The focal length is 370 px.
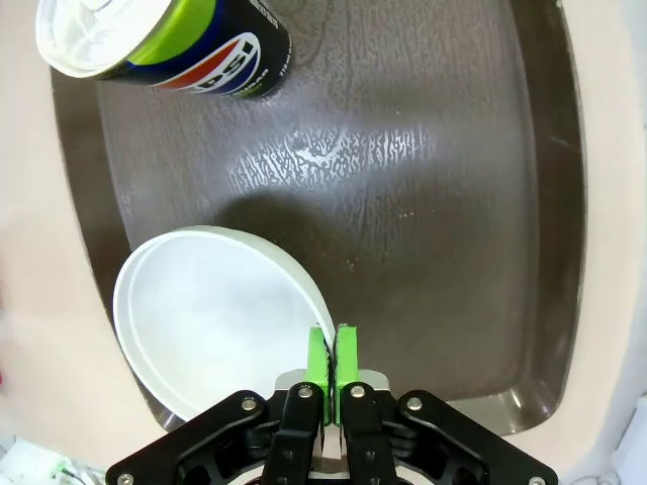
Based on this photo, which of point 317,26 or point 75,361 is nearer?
point 317,26

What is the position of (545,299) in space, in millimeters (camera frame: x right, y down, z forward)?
(128, 29, 190)

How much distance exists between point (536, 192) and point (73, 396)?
1.430ft

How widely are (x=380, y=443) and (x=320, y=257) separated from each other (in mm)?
133

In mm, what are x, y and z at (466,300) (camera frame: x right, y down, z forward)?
(80, 29, 202)

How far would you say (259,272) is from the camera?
0.526ft

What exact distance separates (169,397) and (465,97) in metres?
0.224

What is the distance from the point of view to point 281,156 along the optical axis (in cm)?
18.7

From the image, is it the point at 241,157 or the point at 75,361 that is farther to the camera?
the point at 75,361

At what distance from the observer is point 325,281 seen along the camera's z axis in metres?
0.208

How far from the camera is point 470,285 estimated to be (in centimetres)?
19.8

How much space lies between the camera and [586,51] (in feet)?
0.480

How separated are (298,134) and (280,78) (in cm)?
3.1

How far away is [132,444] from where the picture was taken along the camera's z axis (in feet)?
0.989

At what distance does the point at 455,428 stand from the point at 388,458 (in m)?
0.022

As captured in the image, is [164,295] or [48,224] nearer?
[164,295]

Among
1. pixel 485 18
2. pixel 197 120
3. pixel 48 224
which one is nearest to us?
pixel 485 18

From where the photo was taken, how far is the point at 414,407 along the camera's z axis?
9.3 centimetres

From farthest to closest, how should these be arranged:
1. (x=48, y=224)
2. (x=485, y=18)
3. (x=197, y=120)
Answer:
1. (x=48, y=224)
2. (x=197, y=120)
3. (x=485, y=18)

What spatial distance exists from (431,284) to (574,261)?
82mm

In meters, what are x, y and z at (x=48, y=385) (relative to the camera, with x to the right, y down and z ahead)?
(-0.307, 0.148, 0.299)

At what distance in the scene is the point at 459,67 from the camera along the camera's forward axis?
0.529ft

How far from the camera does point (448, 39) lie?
0.515 feet
